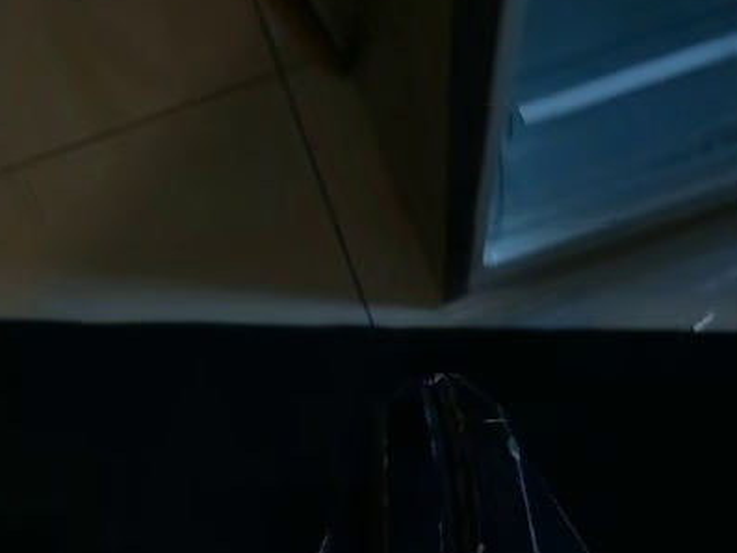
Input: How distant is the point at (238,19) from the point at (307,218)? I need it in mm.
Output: 268 mm
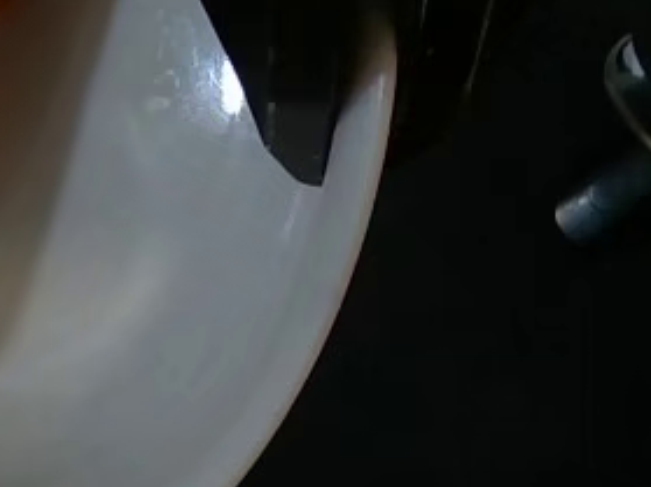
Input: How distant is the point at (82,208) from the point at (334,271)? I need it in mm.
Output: 67 mm
